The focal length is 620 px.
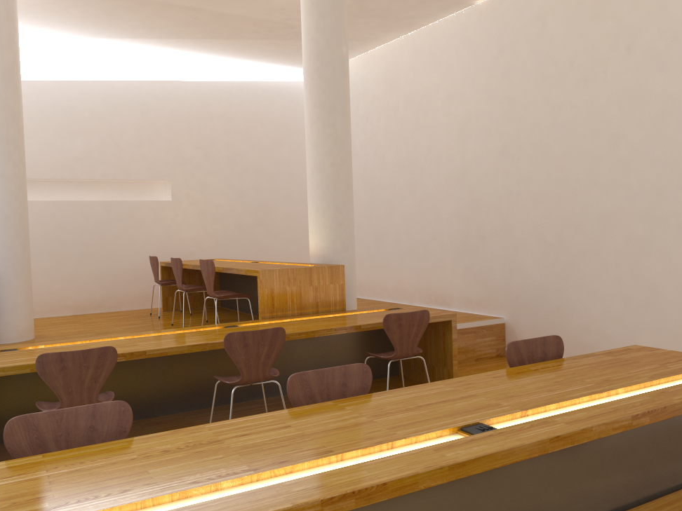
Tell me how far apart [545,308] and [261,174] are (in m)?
4.58

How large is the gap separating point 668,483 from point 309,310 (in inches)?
125

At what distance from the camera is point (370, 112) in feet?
26.2

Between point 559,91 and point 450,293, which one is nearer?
point 559,91

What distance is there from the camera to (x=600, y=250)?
200 inches

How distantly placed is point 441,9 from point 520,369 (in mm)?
4703

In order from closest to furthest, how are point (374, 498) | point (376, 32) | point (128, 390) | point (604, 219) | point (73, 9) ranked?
1. point (374, 498)
2. point (128, 390)
3. point (604, 219)
4. point (73, 9)
5. point (376, 32)

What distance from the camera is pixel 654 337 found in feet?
15.4

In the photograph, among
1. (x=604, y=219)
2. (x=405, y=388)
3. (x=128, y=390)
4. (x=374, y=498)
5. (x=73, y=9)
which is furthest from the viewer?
(x=73, y=9)

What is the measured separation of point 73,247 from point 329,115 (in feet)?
12.6

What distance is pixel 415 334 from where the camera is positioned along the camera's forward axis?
428cm

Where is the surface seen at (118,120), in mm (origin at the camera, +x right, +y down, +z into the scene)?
(-2773, -1685, 7754)

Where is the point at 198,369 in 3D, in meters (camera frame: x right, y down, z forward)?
(-1.03, 0.82, 4.51)

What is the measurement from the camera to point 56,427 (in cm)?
203

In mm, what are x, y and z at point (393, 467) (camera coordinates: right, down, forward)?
(140, 571, 1669)

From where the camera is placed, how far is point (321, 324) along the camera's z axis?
442cm

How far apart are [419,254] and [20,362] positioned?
4698 millimetres

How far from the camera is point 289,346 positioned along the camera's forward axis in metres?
4.87

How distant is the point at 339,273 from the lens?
5.15 m

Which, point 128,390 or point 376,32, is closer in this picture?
point 128,390

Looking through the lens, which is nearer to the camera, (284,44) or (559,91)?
(559,91)

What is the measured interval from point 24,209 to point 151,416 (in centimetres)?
253

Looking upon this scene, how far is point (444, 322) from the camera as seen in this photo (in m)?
4.82
